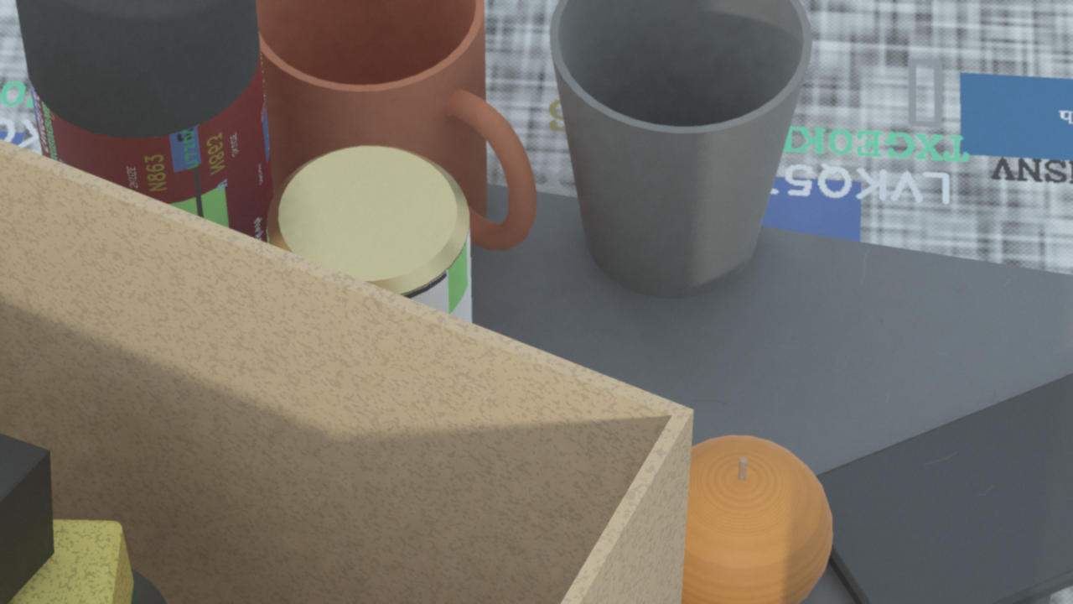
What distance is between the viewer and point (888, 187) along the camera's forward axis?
1.218 m

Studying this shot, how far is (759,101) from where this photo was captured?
1173 mm

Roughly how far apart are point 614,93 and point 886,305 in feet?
0.415

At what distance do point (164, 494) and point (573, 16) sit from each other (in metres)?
0.236

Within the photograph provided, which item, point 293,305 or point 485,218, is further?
point 485,218

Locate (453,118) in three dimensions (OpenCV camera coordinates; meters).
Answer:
(-0.029, -0.064, 1.134)

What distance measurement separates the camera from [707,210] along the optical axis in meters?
1.136

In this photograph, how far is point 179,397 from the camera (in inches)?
38.72

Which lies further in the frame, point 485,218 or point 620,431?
point 485,218

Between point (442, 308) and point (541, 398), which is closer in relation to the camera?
point (541, 398)

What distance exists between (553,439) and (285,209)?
0.180 meters

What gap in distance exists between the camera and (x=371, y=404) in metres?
0.937

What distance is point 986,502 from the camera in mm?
1115

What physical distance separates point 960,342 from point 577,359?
13.9 cm

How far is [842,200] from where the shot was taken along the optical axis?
47.79 inches

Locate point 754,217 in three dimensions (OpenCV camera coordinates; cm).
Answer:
(7.9, -3.0, 116.2)

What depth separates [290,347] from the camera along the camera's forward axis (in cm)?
93.5
